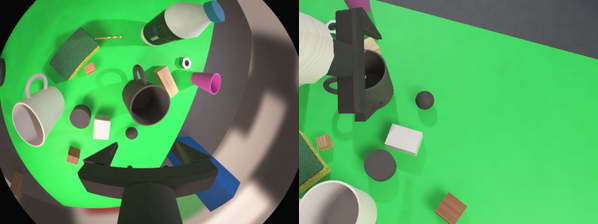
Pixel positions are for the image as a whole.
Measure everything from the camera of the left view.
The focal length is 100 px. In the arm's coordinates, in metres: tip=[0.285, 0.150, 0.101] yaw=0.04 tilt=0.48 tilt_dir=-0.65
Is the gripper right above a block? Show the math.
Block: pixel (102, 126)
Where the gripper would land: (127, 110)
Offset right in the image ~ -0.074 m
Offset up in the image ~ -0.015 m
Image right, in the arm's axes = (cos(yaw), sin(yaw)) = (cos(0.04), sin(0.04)) = (0.999, 0.040)
Image up, in the arm's axes = (-sin(yaw), cos(yaw)) = (-0.040, 0.999)
Move = offset right * image right + offset up * image up = -0.074 * (0.999, 0.040) + (-0.015) * (-0.040, 0.999) = (-0.073, -0.018) m
Goal = tip + move = (0.285, 0.150) + (-0.073, -0.018) = (0.212, 0.132) m
Length of the move = sqrt((-0.073)**2 + (-0.018)**2) = 0.075 m
Lined up (within 0.02 m)? 0.075 >= 0.02, so no
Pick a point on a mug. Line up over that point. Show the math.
Mug: pixel (146, 100)
Where the gripper would land: (127, 110)
Offset right in the image ~ 0.052 m
Offset up in the image ~ 0.021 m
Image right, in the arm's axes = (cos(yaw), sin(yaw)) = (cos(0.04), sin(0.04)) = (0.999, 0.040)
Image up, in the arm's axes = (-sin(yaw), cos(yaw)) = (-0.040, 0.999)
Move = offset right * image right + offset up * image up = 0.052 * (0.999, 0.040) + 0.021 * (-0.040, 0.999) = (0.051, 0.023) m
Goal = tip + move = (0.285, 0.150) + (0.051, 0.023) = (0.336, 0.173) m
Length of the move = sqrt(0.051**2 + 0.023**2) = 0.056 m
Already lined up (within 0.02 m)? 0.056 >= 0.02, so no
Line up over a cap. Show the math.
Cap: pixel (80, 117)
Where the gripper would land: (127, 110)
Offset right in the image ~ -0.117 m
Offset up in the image ~ 0.022 m (as if seen from straight overhead; perspective puts the point's pixel below the landing spot)
Image right, in the arm's axes = (cos(yaw), sin(yaw)) = (cos(0.04), sin(0.04)) = (0.999, 0.040)
Image up, in the arm's axes = (-sin(yaw), cos(yaw)) = (-0.040, 0.999)
Move = offset right * image right + offset up * image up = -0.117 * (0.999, 0.040) + 0.022 * (-0.040, 0.999) = (-0.118, 0.017) m
Goal = tip + move = (0.285, 0.150) + (-0.118, 0.017) = (0.167, 0.167) m
Length of the move = sqrt((-0.118)**2 + 0.017**2) = 0.119 m
Already lined up (within 0.02 m)? 0.119 >= 0.02, so no
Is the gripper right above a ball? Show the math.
Ball: pixel (131, 133)
Where the gripper would land: (127, 110)
Offset right in the image ~ -0.003 m
Offset up in the image ~ -0.052 m
Image right, in the arm's axes = (cos(yaw), sin(yaw)) = (cos(0.04), sin(0.04)) = (0.999, 0.040)
Image up, in the arm's axes = (-sin(yaw), cos(yaw)) = (-0.040, 0.999)
Move = offset right * image right + offset up * image up = -0.003 * (0.999, 0.040) + (-0.052) * (-0.040, 0.999) = (-0.001, -0.052) m
Goal = tip + move = (0.285, 0.150) + (-0.001, -0.052) = (0.284, 0.098) m
Length of the move = sqrt((-0.001)**2 + (-0.052)**2) = 0.052 m
Lined up (within 0.02 m)? 0.052 >= 0.02, so no
